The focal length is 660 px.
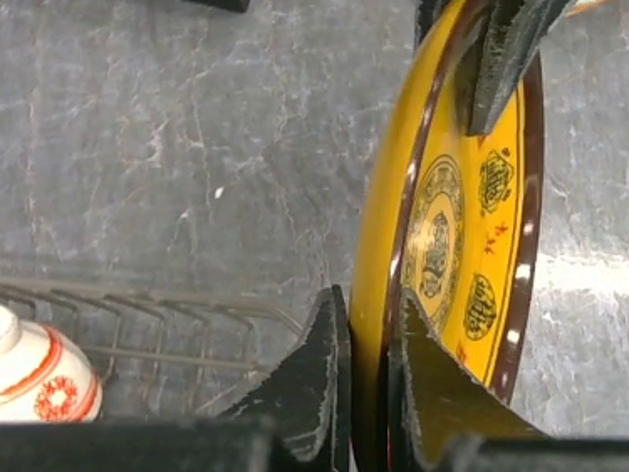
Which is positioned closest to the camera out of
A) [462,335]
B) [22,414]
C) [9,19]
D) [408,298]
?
[408,298]

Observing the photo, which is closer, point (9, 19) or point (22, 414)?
point (22, 414)

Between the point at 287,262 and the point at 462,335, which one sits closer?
the point at 462,335

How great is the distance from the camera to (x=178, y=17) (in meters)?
0.497

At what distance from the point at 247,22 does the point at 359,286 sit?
411mm

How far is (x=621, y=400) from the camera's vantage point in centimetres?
39.5

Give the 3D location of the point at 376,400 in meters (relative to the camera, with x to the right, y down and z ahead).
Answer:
(0.011, 0.028, 0.113)

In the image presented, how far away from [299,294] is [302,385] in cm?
34.4

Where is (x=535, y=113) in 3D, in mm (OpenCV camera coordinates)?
(75, -42, 216)

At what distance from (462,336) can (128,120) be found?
34.1cm

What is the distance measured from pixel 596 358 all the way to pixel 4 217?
40.7cm

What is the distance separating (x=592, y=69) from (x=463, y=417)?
43.8cm

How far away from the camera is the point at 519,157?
0.721ft

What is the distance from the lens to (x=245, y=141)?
0.466 metres

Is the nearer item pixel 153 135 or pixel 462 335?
pixel 462 335

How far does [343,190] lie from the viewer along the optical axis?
449 mm

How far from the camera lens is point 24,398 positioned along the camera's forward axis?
1.145ft

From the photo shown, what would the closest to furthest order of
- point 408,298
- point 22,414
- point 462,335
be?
point 408,298 < point 462,335 < point 22,414

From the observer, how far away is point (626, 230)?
16.52 inches

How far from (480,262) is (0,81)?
1.361ft

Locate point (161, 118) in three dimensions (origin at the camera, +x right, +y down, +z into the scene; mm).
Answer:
(-107, -83, 478)

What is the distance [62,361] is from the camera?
1.231 ft

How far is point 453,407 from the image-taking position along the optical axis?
0.081 m
